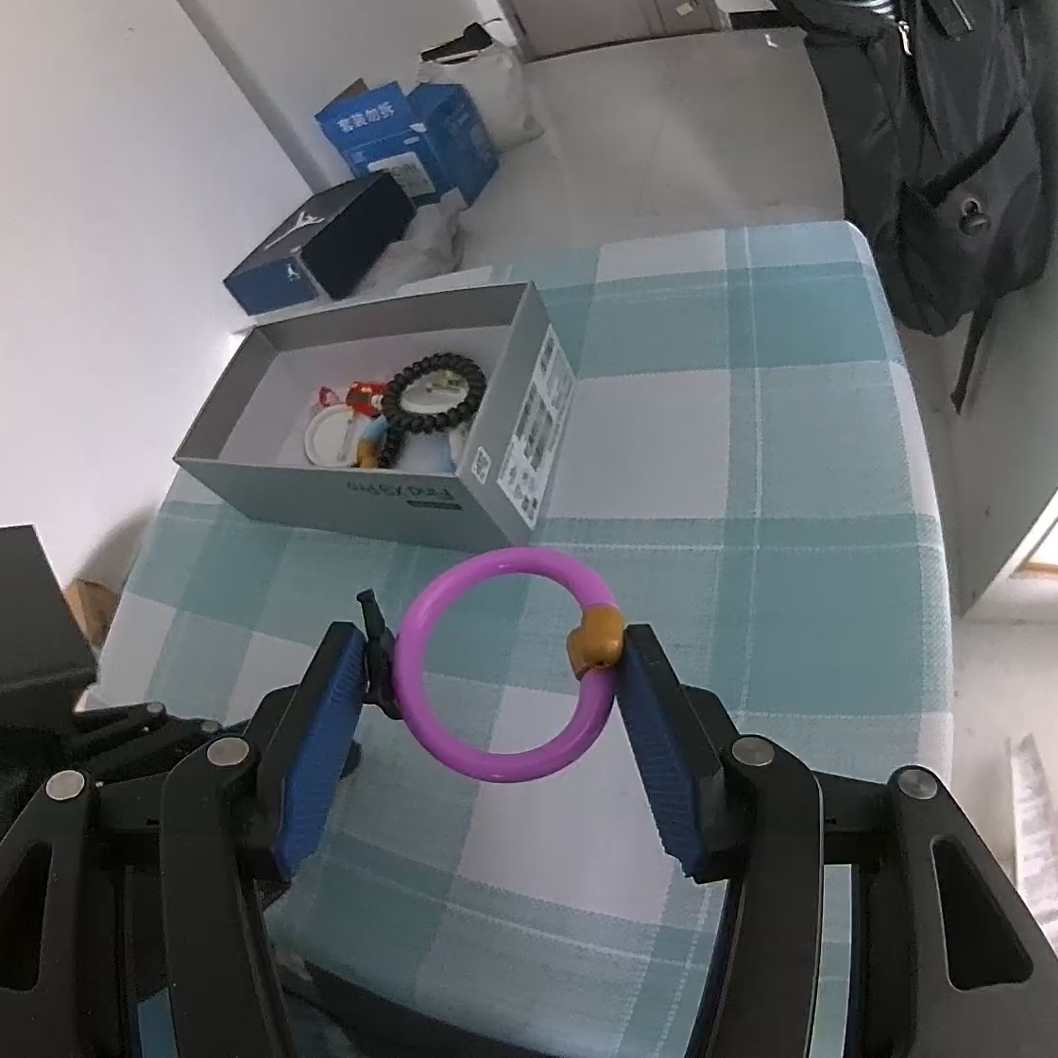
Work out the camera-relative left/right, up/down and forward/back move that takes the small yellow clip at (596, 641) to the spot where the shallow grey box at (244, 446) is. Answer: Left 16.4 centimetres, up 5.3 centimetres and forward 20.5 centimetres.
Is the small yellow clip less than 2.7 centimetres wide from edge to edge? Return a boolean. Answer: True
